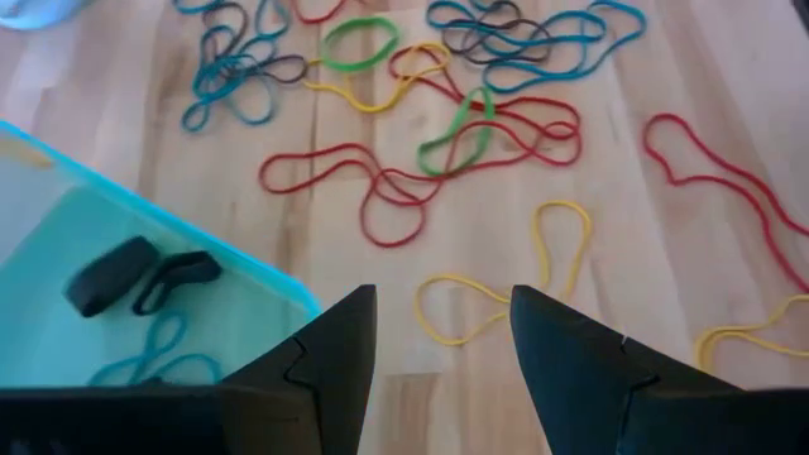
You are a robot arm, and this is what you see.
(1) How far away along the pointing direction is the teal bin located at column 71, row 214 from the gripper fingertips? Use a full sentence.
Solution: To be level with the teal bin located at column 71, row 214, the gripper must still advance 7 inches.
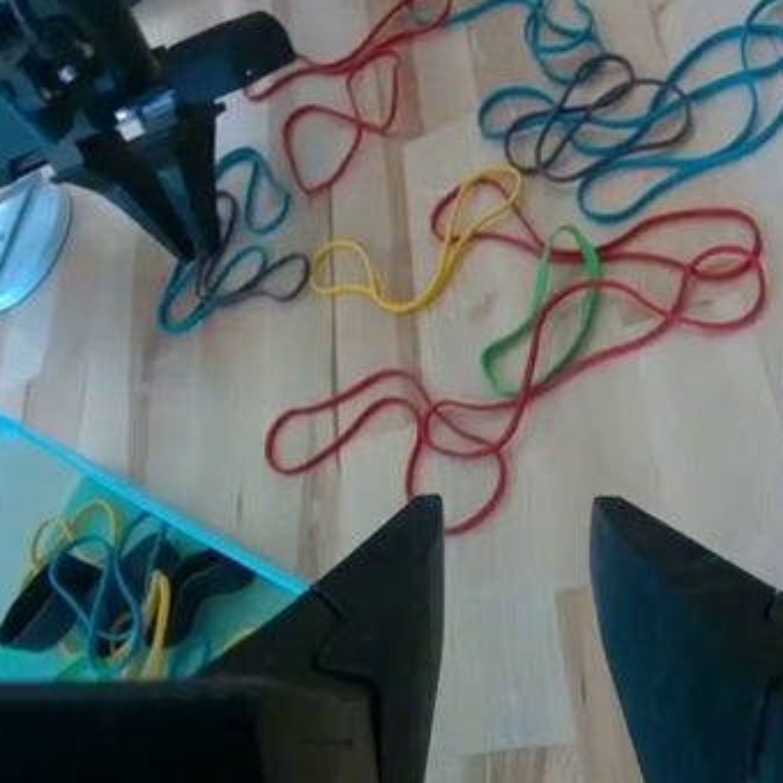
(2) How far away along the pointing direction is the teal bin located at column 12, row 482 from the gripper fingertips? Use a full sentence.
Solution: To be level with the teal bin located at column 12, row 482, the gripper must still advance 10 inches.
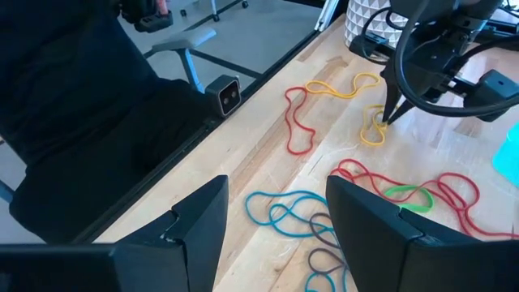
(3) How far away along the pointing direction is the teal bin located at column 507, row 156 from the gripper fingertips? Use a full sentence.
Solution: To be level with the teal bin located at column 507, row 156, the gripper must still advance 7 inches.
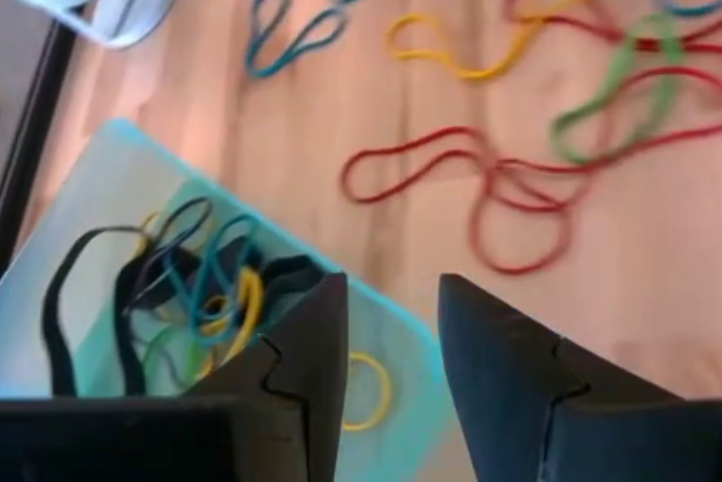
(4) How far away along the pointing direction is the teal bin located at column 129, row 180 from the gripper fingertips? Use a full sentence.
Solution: To be level with the teal bin located at column 129, row 180, the gripper must still advance 8 inches.
